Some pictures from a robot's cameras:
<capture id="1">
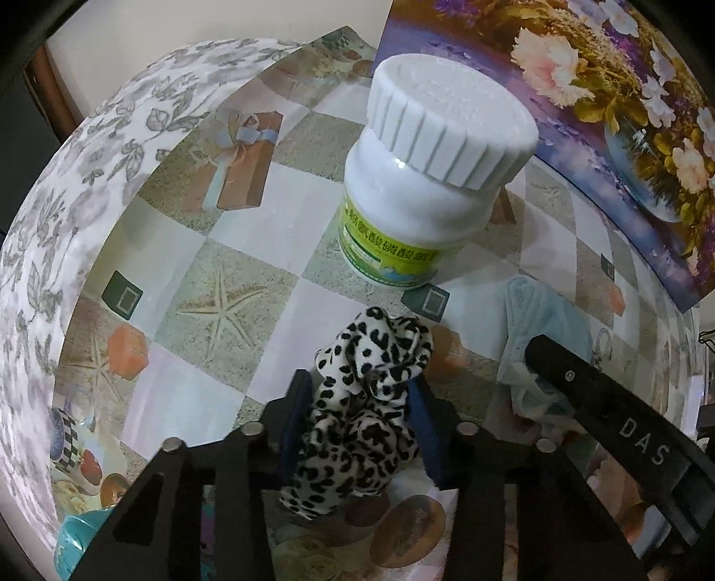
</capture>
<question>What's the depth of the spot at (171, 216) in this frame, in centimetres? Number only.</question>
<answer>13.0</answer>
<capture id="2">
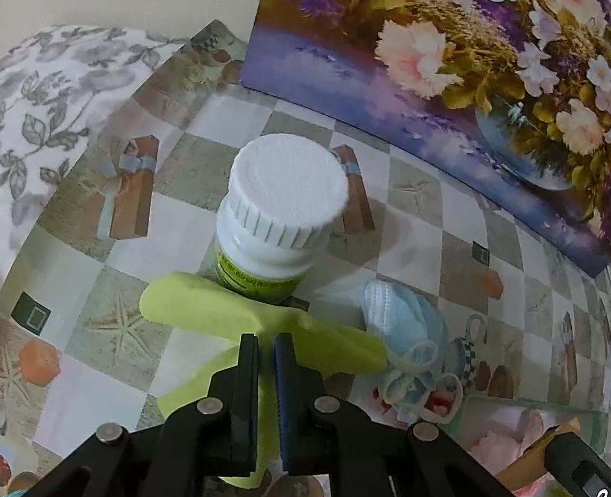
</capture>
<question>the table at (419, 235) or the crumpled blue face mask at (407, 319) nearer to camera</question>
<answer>crumpled blue face mask</answer>
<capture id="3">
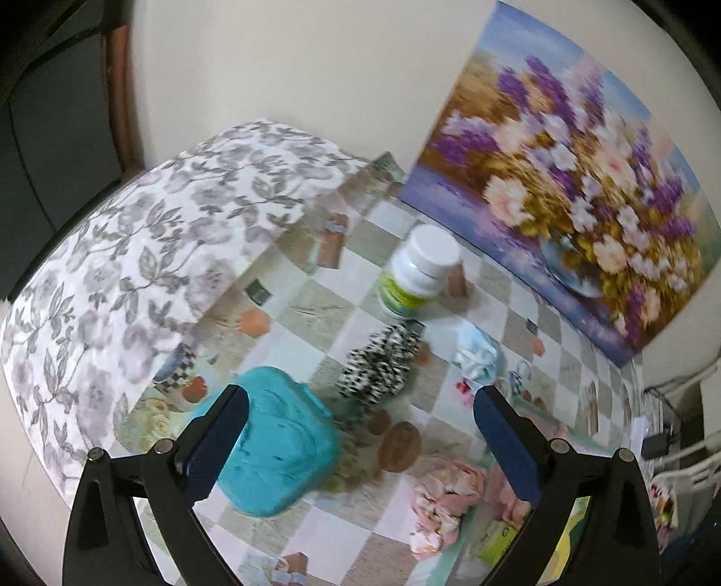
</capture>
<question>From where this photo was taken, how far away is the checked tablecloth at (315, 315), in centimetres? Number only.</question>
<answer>28.4</answer>
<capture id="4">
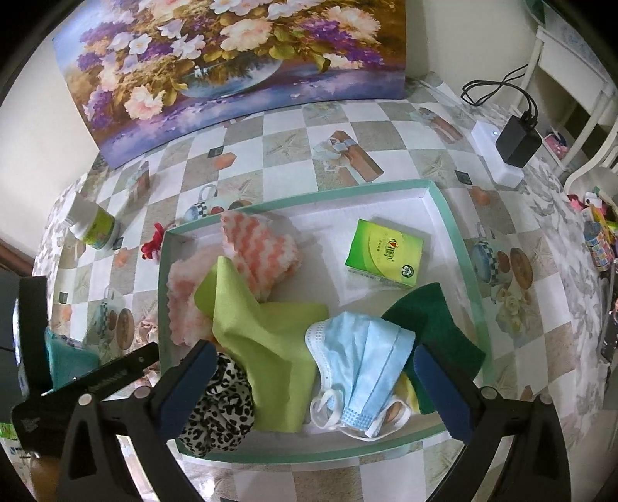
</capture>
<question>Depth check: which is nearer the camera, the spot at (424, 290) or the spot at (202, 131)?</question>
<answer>spot at (424, 290)</answer>
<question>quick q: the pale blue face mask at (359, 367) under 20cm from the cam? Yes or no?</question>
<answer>Yes.</answer>
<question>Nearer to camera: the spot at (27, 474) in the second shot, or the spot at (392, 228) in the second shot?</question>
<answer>spot at (27, 474) in the second shot</answer>
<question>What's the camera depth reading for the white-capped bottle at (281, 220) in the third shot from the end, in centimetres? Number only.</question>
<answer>11.8</answer>
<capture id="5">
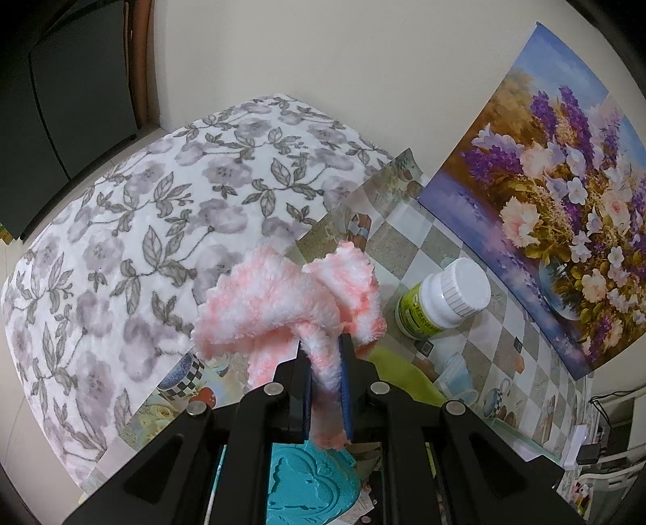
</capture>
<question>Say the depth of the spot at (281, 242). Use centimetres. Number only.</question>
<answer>27.3</answer>
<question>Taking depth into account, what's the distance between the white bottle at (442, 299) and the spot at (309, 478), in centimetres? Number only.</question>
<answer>17.0</answer>
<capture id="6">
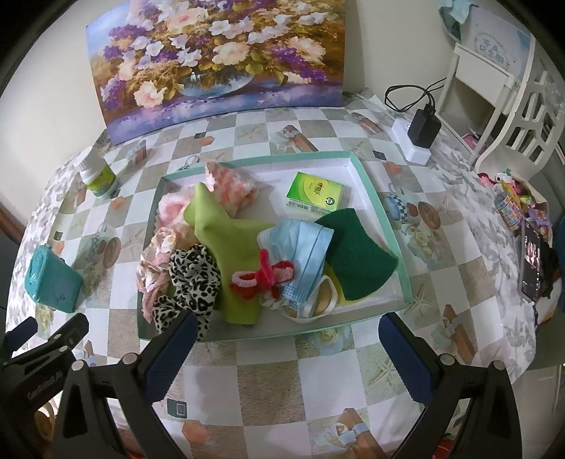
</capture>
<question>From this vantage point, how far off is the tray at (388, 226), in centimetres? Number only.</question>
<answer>23.4</answer>
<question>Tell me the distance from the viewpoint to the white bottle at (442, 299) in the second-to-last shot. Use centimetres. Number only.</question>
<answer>19.3</answer>
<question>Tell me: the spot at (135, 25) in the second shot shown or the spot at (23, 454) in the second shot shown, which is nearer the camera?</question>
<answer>spot at (23, 454) in the second shot shown</answer>
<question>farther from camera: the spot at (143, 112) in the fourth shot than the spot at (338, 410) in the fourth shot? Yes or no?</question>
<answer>Yes.</answer>
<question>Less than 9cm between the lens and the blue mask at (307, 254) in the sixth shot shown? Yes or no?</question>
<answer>No.</answer>
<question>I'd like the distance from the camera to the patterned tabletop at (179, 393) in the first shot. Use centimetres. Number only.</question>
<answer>11.4</answer>
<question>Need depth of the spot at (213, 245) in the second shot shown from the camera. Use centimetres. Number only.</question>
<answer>21.2</answer>
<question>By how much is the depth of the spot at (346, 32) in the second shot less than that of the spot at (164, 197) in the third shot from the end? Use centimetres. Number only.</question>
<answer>3.7</answer>
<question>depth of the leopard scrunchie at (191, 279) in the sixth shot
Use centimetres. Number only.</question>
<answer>18.3</answer>
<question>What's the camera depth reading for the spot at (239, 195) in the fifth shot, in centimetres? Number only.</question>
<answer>28.7</answer>
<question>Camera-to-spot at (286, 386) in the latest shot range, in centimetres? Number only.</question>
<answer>18.0</answer>
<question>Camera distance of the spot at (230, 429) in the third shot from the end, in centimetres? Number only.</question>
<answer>13.3</answer>
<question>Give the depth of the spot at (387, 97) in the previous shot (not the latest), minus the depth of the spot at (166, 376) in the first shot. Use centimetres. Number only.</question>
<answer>23.4</answer>
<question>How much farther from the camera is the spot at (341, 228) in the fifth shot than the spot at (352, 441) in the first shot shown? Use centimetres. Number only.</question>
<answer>19.3</answer>
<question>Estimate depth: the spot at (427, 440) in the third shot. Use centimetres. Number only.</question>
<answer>24.6</answer>
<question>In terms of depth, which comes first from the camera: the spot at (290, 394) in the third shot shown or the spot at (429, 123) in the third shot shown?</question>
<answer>spot at (290, 394) in the third shot shown</answer>
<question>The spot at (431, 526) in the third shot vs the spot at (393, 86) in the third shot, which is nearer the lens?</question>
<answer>spot at (431, 526) in the third shot</answer>
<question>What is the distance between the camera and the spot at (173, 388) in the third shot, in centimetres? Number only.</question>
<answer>20.0</answer>
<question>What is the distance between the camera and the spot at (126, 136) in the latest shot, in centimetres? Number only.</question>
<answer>37.9</answer>
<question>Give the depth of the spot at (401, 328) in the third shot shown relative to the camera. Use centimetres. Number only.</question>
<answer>25.3</answer>
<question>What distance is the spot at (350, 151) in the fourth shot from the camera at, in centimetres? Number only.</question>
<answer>26.3</answer>
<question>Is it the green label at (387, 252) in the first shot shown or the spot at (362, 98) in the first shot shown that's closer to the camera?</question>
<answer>green label at (387, 252) in the first shot shown</answer>
